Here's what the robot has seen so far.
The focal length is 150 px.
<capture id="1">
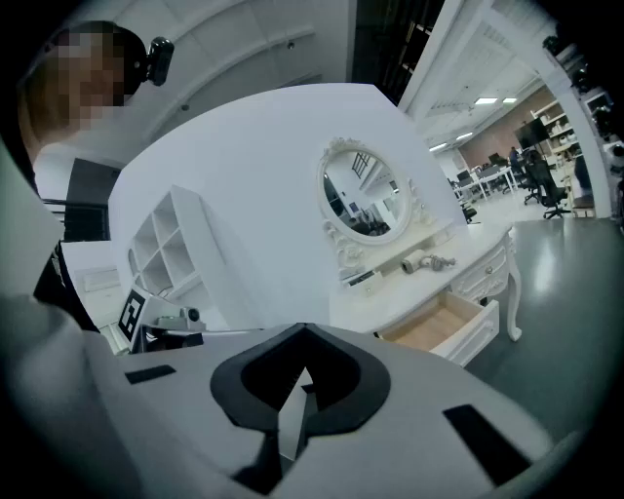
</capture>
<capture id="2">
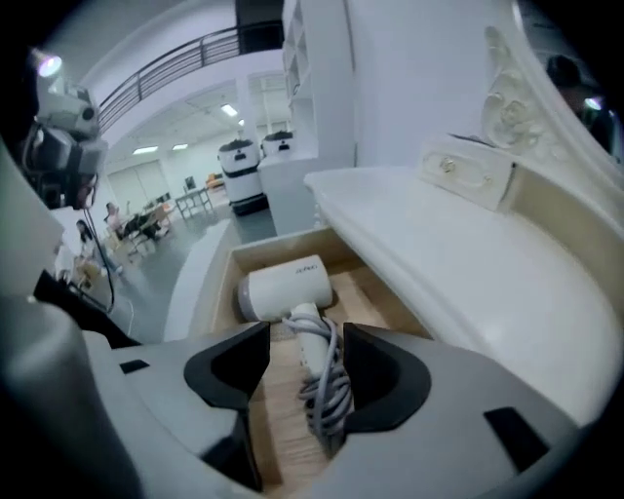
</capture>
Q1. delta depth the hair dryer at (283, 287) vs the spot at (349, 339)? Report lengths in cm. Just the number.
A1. 9.1

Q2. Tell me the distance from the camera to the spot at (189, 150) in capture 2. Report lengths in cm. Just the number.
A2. 304.0

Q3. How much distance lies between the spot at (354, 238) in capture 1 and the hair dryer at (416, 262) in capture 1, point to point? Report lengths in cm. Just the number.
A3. 35.9

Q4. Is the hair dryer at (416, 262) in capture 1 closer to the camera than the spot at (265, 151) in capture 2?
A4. yes

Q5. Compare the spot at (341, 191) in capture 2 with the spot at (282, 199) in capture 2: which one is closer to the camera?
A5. spot at (341, 191) in capture 2

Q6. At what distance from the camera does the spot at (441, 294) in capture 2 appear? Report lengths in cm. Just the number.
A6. 7.1

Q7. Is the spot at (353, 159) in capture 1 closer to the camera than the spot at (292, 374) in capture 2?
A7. no

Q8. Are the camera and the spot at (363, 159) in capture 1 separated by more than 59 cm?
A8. yes

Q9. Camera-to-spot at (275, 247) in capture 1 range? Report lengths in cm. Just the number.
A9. 92.0

